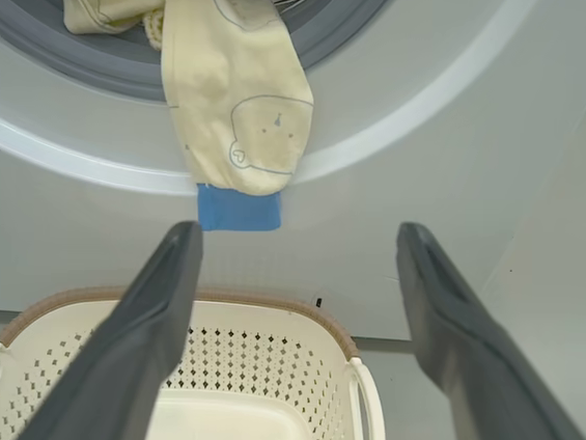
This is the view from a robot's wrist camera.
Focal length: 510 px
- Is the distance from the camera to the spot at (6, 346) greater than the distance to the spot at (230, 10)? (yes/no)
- yes
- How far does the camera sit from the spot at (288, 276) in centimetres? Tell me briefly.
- Close to 47.8 cm.
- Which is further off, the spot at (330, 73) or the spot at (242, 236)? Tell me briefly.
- the spot at (242, 236)
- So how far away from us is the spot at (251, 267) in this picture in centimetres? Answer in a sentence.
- That's 46.8 cm.
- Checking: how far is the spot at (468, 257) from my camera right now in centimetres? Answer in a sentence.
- That's 45.3 cm.
